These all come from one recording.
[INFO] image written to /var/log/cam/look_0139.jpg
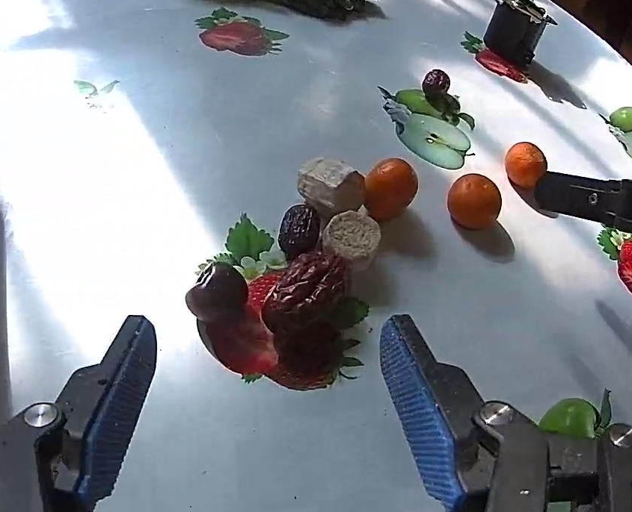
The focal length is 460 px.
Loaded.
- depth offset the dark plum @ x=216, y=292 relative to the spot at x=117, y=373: 3.8 inches
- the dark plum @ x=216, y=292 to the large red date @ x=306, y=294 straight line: 1.5 inches
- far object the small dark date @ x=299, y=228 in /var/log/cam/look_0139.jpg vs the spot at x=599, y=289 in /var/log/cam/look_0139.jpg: the spot at x=599, y=289 in /var/log/cam/look_0139.jpg
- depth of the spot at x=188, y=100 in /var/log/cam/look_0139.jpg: 11.1 inches
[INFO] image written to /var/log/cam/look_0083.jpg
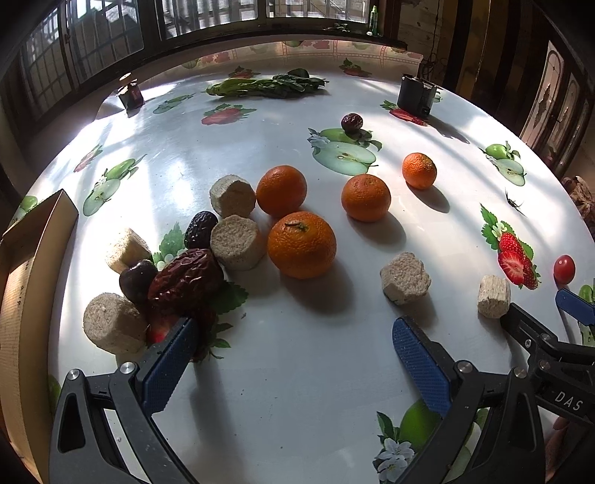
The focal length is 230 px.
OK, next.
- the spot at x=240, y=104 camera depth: 11.1 inches
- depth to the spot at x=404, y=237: 5.6 inches
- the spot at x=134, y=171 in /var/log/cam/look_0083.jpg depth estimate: 7.7 inches
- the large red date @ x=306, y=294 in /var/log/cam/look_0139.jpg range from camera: 7.5 inches
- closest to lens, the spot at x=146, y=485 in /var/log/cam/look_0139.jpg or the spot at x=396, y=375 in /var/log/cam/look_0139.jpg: the spot at x=396, y=375 in /var/log/cam/look_0139.jpg
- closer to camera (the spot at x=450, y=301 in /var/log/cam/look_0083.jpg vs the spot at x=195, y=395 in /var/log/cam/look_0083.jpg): the spot at x=195, y=395 in /var/log/cam/look_0083.jpg
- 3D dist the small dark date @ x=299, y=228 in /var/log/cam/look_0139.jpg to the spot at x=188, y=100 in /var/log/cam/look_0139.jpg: 5.2 inches
